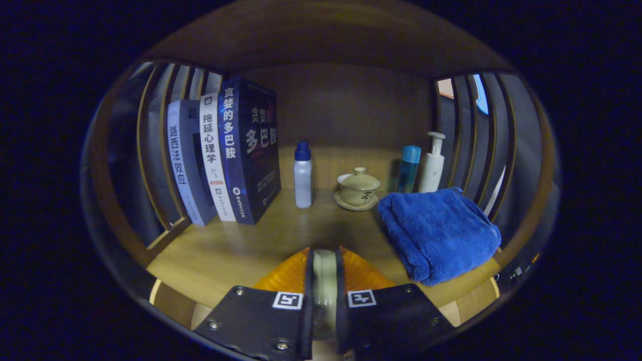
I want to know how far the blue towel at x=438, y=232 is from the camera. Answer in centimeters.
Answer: The range from the camera to the blue towel at x=438, y=232 is 15.2 cm.
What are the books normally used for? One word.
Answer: Reading
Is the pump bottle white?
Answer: Yes, it's white.
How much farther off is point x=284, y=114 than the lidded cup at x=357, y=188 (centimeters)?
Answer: The difference in camera distance, point x=284, y=114 minus the lidded cup at x=357, y=188, is 5.5 cm.
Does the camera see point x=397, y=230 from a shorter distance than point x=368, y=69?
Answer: Yes
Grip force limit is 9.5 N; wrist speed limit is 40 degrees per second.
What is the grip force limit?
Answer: 9.5 N
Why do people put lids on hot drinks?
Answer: A lid helps keep the drink warm and prevents spills.
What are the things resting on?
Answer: A wooden shelf
